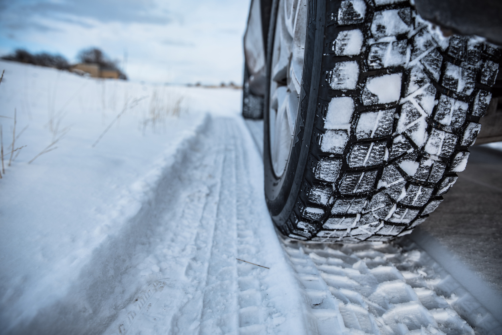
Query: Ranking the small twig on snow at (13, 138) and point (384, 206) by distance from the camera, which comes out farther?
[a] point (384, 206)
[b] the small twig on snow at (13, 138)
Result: [b] the small twig on snow at (13, 138)
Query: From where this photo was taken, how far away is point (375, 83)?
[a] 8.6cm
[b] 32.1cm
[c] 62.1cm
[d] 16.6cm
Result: [c] 62.1cm
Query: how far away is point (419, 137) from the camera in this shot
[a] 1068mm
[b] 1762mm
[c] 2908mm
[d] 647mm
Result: [d] 647mm
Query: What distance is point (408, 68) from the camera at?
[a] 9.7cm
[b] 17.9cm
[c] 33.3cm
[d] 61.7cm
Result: [d] 61.7cm
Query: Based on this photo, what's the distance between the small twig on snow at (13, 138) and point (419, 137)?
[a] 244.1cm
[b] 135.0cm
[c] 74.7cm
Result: [b] 135.0cm
